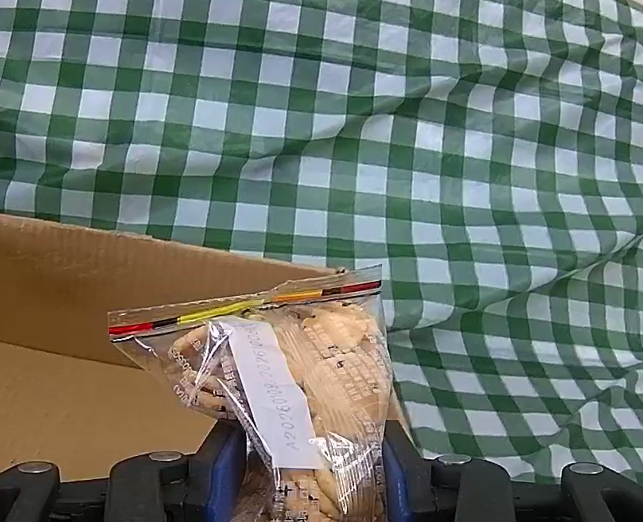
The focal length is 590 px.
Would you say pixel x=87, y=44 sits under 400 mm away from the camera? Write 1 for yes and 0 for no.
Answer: 0
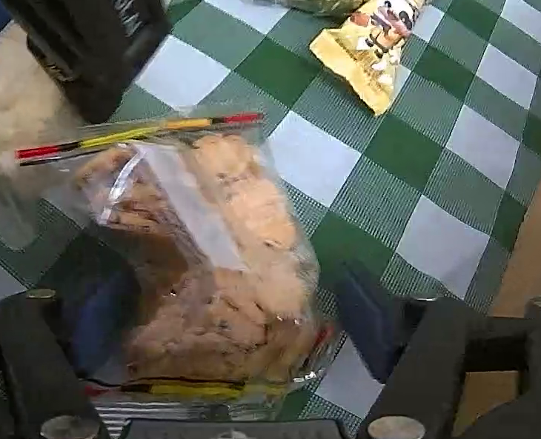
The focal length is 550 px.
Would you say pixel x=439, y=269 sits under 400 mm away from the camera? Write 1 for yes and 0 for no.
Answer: 1
